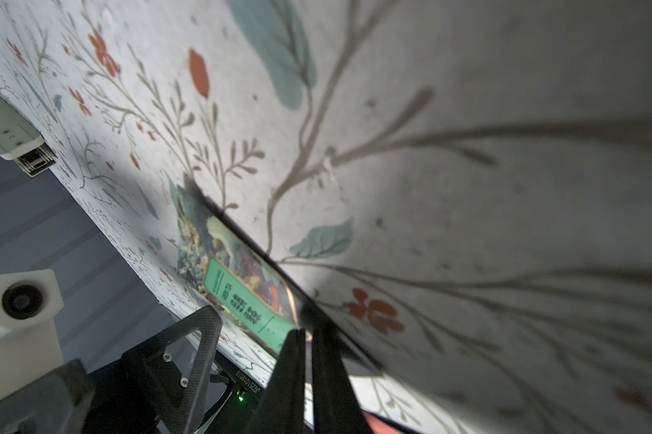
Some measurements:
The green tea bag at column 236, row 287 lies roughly 4 cm from the fingertips.
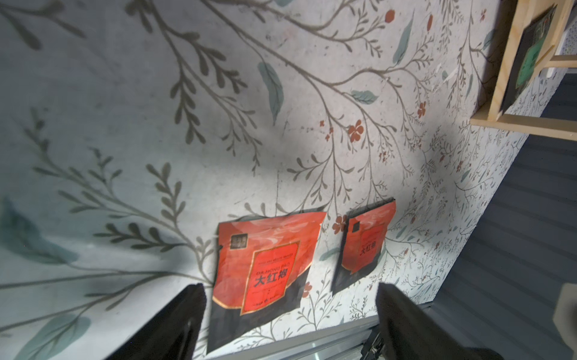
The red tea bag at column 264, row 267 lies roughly 4 cm from the fingertips.
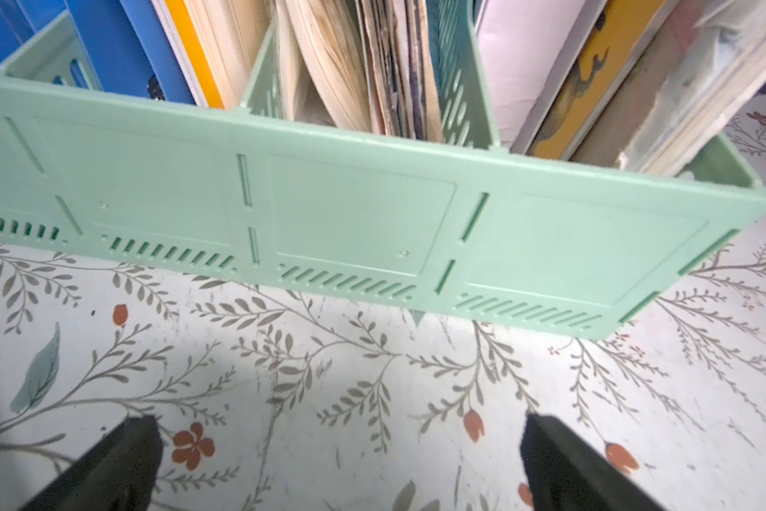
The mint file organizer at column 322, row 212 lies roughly 7 cm from the fingertips.
